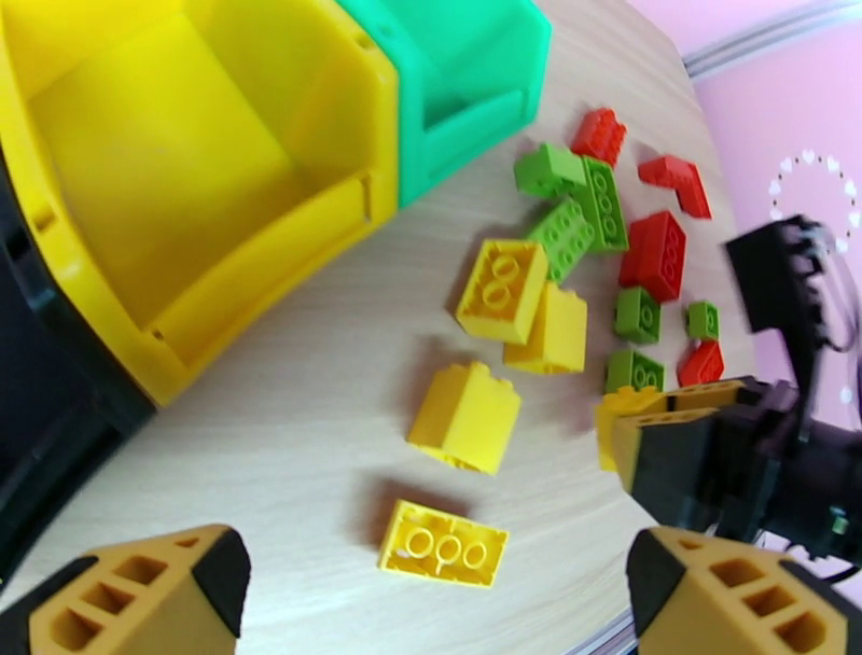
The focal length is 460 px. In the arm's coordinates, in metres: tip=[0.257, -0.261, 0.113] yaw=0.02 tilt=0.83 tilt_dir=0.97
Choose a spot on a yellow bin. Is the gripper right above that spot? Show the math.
Yellow bin: at (193, 162)
Where the gripper would land: (303, 485)
Gap right in the picture: about -0.061 m
Gap up in the picture: about 0.133 m
Picture right, in the arm's axes = (cos(yaw), sin(yaw)) = (cos(0.02), sin(0.02)) = (1.000, 0.020)
Picture up, in the arm's axes = (-sin(yaw), cos(yaw)) = (-0.020, 1.000)
Move = gap right * picture right + gap up * picture up = -0.061 * (1.000, 0.020) + 0.133 * (-0.020, 1.000) = (-0.064, 0.132) m
New position = tip + move = (0.257, -0.261) + (-0.064, 0.132) = (0.193, -0.129) m
Distance to move = sqrt((-0.064)^2 + 0.132^2) = 0.147 m
Lined up (within 0.02 m)? 0.147 >= 0.02, so no
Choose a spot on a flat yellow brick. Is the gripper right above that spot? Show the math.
Flat yellow brick: at (444, 544)
Where the gripper would land: (303, 485)
Gap right in the picture: about 0.061 m
Gap up in the picture: about -0.030 m
Picture right, in the arm's axes = (cos(yaw), sin(yaw)) = (cos(0.02), sin(0.02)) = (1.000, 0.020)
Picture up, in the arm's axes = (-sin(yaw), cos(yaw)) = (-0.020, 1.000)
Move = gap right * picture right + gap up * picture up = 0.061 * (1.000, 0.020) + (-0.030) * (-0.020, 1.000) = (0.062, -0.029) m
New position = tip + move = (0.257, -0.261) + (0.062, -0.029) = (0.319, -0.290) m
Distance to move = sqrt(0.062^2 + (-0.029)^2) = 0.068 m
Lined up (within 0.02 m)? 0.068 >= 0.02, so no
